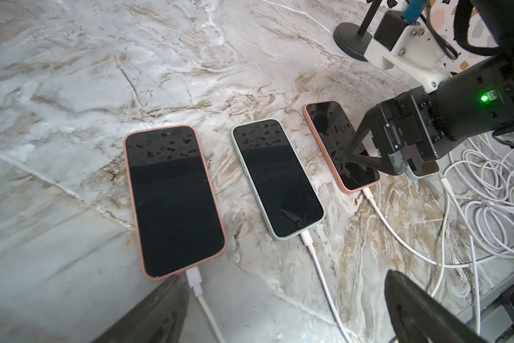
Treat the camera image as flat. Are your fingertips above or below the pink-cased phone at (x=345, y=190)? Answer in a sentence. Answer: In the camera image, the fingertips are below the pink-cased phone at (x=345, y=190).
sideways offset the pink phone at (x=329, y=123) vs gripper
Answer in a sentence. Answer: The left-right offset of the pink phone at (x=329, y=123) with respect to the end effector is 68 mm to the right.
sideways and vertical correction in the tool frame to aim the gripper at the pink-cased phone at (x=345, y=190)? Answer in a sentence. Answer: In the end effector's frame, pointing the fingers straight at the pink-cased phone at (x=345, y=190) calls for a shift of 81 mm to the right and 66 mm down.
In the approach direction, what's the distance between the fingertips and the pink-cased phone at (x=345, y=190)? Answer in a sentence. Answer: Only counting the approach direction, the pink-cased phone at (x=345, y=190) is forward of the fingertip plane by 174 mm.
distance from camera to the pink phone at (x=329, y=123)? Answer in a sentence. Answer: The pink phone at (x=329, y=123) is at a depth of 320 mm.
